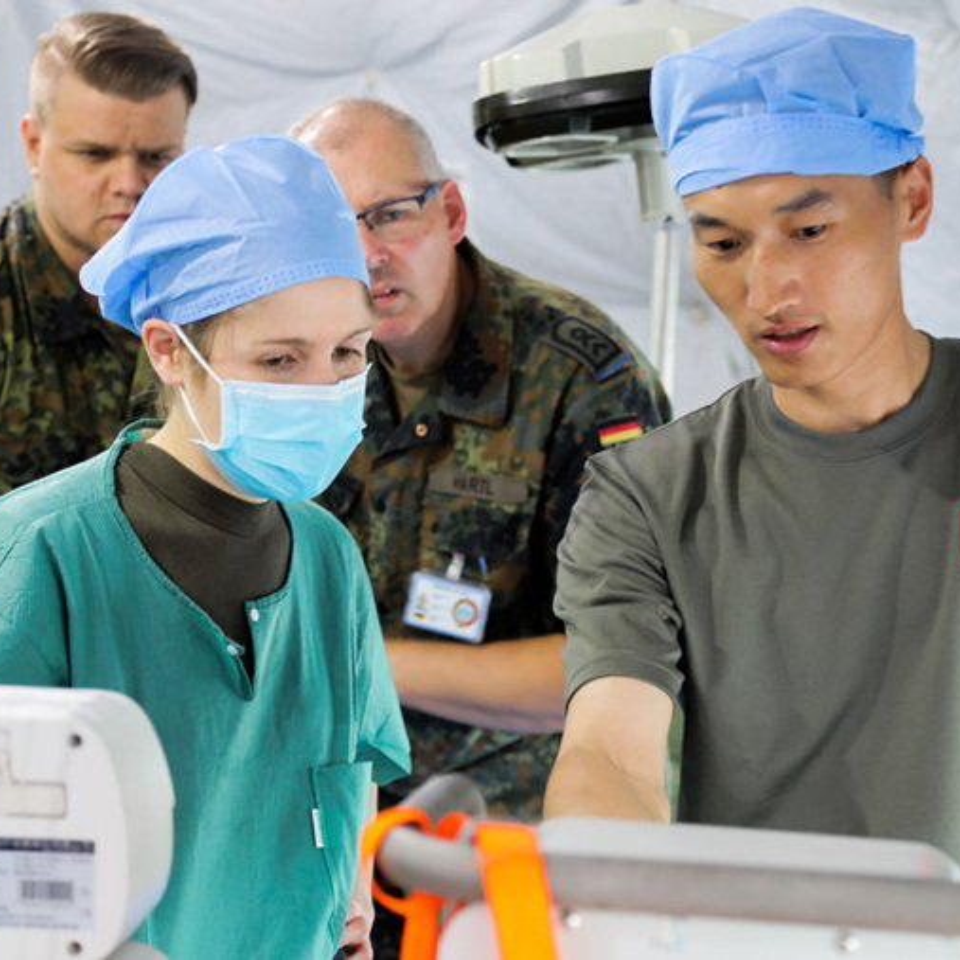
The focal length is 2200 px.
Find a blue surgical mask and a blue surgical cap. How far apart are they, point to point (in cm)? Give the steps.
Blue surgical mask: at (283, 432), depth ≈ 165.4 cm
Blue surgical cap: at (228, 235), depth ≈ 163.1 cm
Gap in the image plane ≈ 15.0 cm
Depth gap = 165.4 - 163.1 = 2.3 cm
Distance = √(gap in the image plane² + depth gap²) = √(15.0² + 2.3²) = 15.2 cm
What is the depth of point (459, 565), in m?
2.099
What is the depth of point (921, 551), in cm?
153.4
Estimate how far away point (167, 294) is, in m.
1.649
